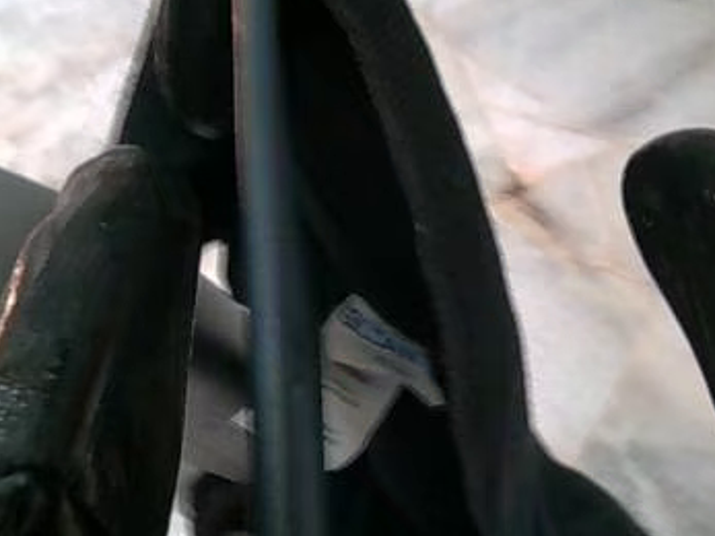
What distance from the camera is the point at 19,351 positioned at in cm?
6.3

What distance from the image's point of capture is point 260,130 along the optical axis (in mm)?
106

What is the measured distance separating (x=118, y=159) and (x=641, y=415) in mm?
856

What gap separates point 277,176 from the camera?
0.11 metres

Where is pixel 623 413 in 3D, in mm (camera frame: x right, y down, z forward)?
(277, 151, 874)

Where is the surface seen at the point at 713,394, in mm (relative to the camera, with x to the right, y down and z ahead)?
(38, 13, 88)

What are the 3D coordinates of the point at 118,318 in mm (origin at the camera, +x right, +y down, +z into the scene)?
(-20, 4, 68)

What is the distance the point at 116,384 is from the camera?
0.07 metres

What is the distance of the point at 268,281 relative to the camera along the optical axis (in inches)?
4.01

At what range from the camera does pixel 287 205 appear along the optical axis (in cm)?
10.7

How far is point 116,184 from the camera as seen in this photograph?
0.279 ft

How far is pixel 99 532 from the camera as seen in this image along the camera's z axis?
0.07 metres

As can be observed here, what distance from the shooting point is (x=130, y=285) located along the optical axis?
7.1 centimetres

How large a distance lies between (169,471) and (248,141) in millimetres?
47
